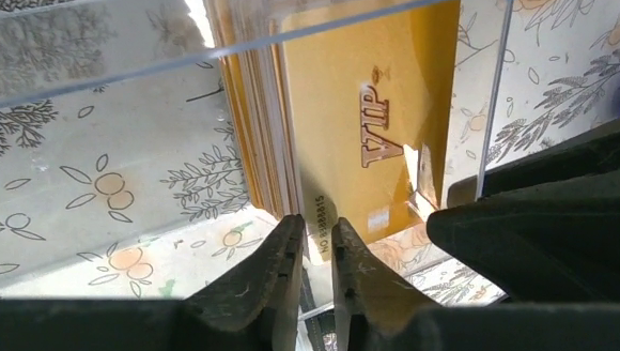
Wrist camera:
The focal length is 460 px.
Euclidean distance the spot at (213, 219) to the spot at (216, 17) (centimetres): 8.3
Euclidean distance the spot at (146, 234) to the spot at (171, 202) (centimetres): 1.7
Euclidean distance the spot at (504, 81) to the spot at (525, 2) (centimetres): 3.7
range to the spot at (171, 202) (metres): 0.178
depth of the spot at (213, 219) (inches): 7.5
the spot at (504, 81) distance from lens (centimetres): 21.8
